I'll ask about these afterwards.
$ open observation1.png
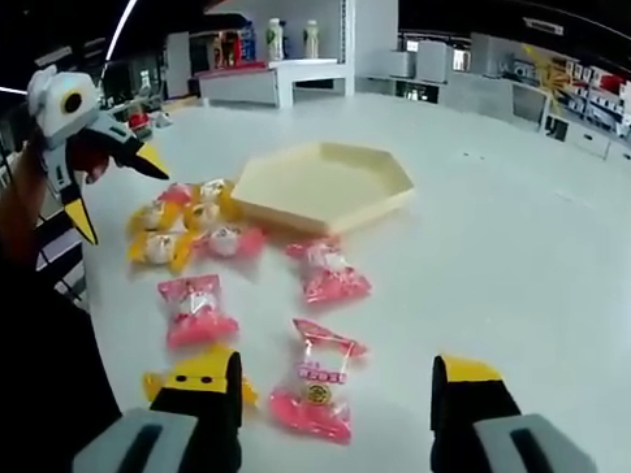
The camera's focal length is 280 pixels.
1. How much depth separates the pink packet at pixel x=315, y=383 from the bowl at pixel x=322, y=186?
20.8 cm
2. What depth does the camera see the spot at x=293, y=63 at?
79.1 cm
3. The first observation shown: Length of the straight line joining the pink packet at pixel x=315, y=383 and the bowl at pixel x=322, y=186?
25.0 cm
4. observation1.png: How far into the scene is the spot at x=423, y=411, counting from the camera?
12.5 cm
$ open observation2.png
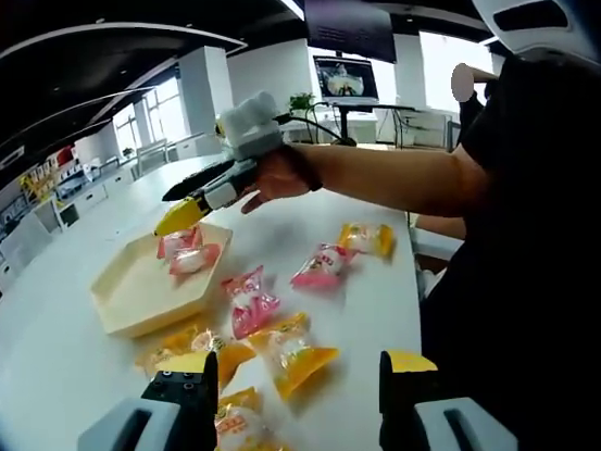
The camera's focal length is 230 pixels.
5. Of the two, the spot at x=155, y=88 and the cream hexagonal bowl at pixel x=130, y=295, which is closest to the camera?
The cream hexagonal bowl at pixel x=130, y=295
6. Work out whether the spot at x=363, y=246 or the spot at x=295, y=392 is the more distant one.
The spot at x=363, y=246
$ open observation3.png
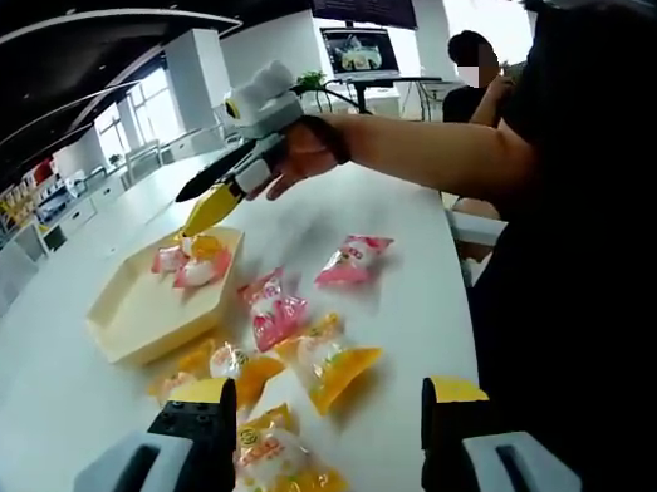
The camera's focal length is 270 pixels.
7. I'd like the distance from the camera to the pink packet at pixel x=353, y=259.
22.3 cm
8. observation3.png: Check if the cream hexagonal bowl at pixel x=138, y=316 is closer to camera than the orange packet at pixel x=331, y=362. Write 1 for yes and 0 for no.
0
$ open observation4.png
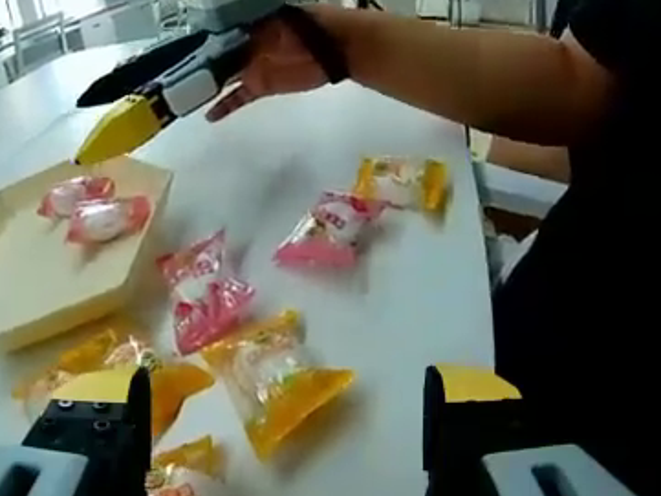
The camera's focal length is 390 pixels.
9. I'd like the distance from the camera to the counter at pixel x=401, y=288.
21.4 cm
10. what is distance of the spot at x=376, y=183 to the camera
25.9 cm
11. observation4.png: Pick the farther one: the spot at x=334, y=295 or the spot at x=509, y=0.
The spot at x=509, y=0
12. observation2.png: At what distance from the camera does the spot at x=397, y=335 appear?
16.2 cm
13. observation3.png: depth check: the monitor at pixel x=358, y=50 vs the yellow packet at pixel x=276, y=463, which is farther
The monitor
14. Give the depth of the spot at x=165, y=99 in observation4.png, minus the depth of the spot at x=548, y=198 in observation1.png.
-11.0 cm
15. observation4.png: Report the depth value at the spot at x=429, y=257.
23.1 cm
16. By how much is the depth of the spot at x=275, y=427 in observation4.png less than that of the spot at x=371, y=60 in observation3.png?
75.3 cm
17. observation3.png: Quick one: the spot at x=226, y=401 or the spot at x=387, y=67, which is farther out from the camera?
The spot at x=387, y=67
